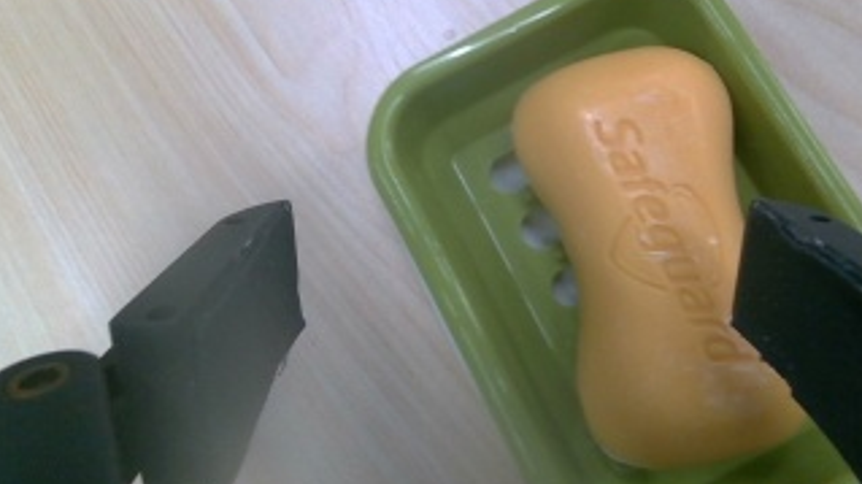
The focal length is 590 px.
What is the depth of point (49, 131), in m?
0.188
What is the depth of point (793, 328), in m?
0.081
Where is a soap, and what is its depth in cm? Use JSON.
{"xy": [655, 239], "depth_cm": 12.2}
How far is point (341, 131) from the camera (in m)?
0.177
